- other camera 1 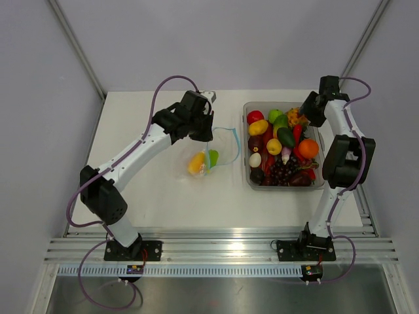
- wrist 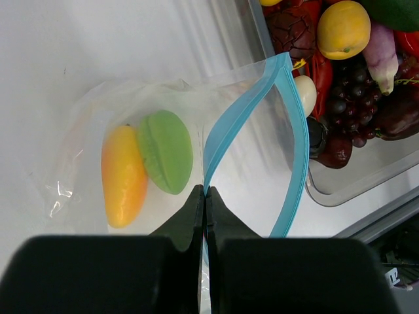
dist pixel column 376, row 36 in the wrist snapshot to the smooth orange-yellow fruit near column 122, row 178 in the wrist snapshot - 14 in.
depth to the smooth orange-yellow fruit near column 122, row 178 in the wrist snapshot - 11 in.
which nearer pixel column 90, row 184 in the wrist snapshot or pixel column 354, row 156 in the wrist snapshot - Pixel column 90, row 184 in the wrist snapshot.
